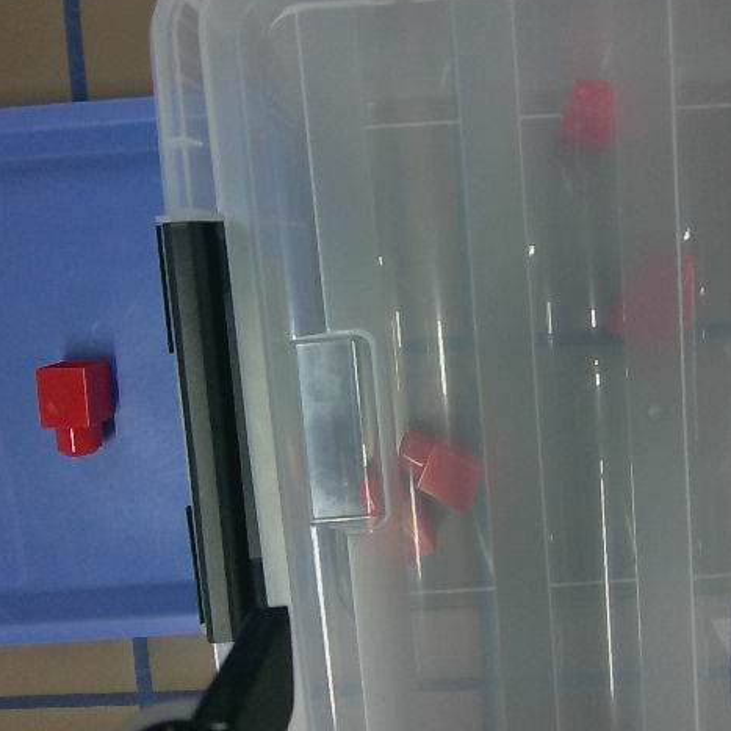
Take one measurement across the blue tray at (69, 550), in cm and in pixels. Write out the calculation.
Real span ~ 33.1 cm
Opposite edges: (36, 109), (73, 638)
Apparent span = sqrt((73 - 36)**2 + (638 - 109)**2) = 530 px
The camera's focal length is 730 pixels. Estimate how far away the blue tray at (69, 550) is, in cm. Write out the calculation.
Distance from the camera = focal length * real span / apparent span = 730 * 33.1 / 530 = 45.6 cm
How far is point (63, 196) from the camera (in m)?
0.45
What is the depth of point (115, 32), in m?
0.44
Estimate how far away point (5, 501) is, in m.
0.48
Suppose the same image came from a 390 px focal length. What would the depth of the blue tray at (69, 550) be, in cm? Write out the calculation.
Distance from the camera = focal length * real span / apparent span = 390 * 33.1 / 530 = 24.4 cm
